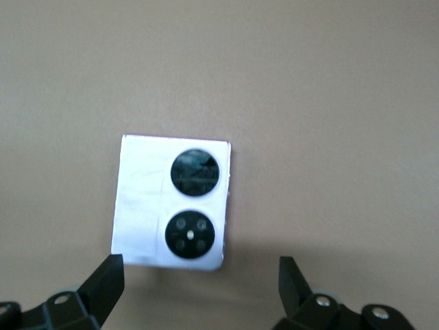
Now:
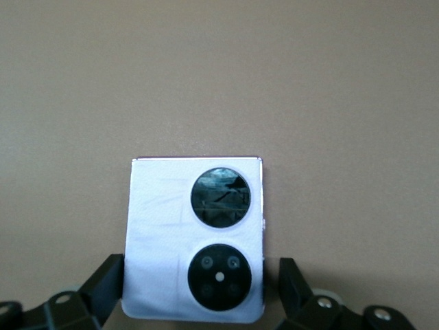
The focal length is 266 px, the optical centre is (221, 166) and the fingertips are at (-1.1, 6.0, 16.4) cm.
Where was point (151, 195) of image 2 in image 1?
[138, 168]
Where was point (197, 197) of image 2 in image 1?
[176, 171]
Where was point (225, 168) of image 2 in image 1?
[200, 150]
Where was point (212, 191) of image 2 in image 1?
[188, 167]
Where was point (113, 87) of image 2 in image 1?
[102, 68]
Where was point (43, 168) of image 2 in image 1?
[39, 139]
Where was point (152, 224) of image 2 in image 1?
[138, 191]
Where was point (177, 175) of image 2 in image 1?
[160, 153]
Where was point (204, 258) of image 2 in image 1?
[178, 220]
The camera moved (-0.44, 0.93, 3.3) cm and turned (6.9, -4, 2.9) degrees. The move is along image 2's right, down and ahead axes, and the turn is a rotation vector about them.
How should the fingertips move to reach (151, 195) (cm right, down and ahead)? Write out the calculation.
Same point in image 1: (138, 168)
Lens distortion: small
With the camera's turn undone = (138, 168) rotated by (-6.9, 4, -2.9) degrees = (158, 204)
Parallax in y = 204 - 195 = 9 px, too small to triangulate
Estimated depth ≈ 14.8 cm
Right of the camera = (x - centre x) * depth / focal length = (151 - 221) * 14.8 / 266 = -3.9 cm
Down from the camera = (y - centre y) * depth / focal length = (195 - 166) * 14.8 / 266 = 1.6 cm
Offset = (right, down, depth) - fingertips = (-3.9, 1.6, 14.8) - (-1.1, 6.0, 16.4) = (-2.8, -4.4, -1.6) cm
Would closing now pinch that exact spot? no
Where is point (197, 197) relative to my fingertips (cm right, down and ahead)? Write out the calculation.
Same point in image 1: (176, 171)
Lens distortion: small
With the camera's turn undone = (176, 171) rotated by (-6.9, 4, -2.9) degrees = (196, 205)
Parallax in y = 205 - 197 = 8 px, too small to triangulate
Estimated depth ≈ 14.4 cm
Right of the camera = (x - centre x) * depth / focal length = (197 - 221) * 14.4 / 266 = -1.3 cm
Down from the camera = (y - centre y) * depth / focal length = (197 - 166) * 14.4 / 266 = 1.7 cm
Offset = (right, down, depth) - fingertips = (-1.3, 1.7, 14.4) - (-1.1, 6.0, 16.4) = (-0.2, -4.3, -2.0) cm
Would closing now pinch that exact spot? no
